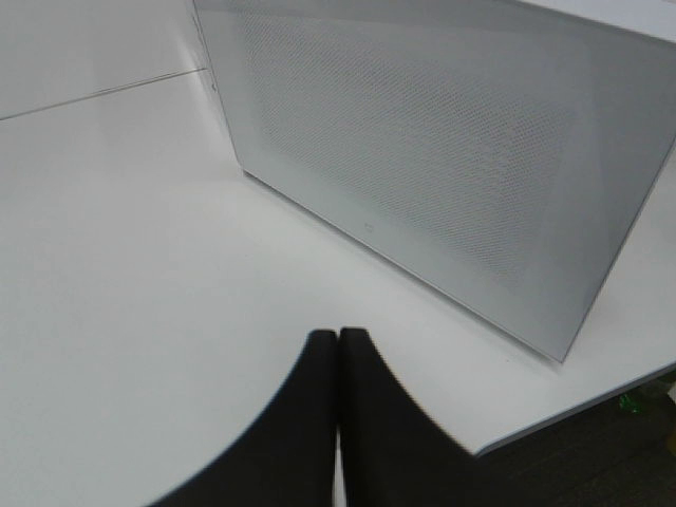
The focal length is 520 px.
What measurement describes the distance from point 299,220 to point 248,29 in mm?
178

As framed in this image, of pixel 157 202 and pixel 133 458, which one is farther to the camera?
pixel 157 202

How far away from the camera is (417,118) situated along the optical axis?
1.029 feet

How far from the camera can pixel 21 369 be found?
409 mm

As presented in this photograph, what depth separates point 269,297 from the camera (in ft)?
1.439

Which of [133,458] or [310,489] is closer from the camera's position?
[310,489]

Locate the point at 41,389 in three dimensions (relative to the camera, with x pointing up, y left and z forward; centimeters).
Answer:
(-11.9, 22.1, 39.6)

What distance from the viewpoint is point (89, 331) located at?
0.429 meters

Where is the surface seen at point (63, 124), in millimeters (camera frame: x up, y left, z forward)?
(128, 327, 632)

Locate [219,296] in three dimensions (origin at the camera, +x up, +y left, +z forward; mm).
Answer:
(-56, 99, 443)

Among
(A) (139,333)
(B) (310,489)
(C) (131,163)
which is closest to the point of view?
(B) (310,489)

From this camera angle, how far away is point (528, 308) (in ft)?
1.145

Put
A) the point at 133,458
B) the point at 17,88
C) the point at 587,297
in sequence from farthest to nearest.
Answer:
the point at 17,88 > the point at 133,458 > the point at 587,297

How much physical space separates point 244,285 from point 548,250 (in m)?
0.252

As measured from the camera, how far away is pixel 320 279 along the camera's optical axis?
0.447 m

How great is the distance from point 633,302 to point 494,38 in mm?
271

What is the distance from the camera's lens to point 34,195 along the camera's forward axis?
21.60 inches

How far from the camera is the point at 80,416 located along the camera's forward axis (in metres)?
0.379

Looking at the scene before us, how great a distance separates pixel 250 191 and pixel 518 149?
0.313 metres

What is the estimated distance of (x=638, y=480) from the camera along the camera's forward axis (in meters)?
1.124

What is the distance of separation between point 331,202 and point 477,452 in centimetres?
22.5

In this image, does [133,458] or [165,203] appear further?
[165,203]

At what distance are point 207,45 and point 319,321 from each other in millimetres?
248
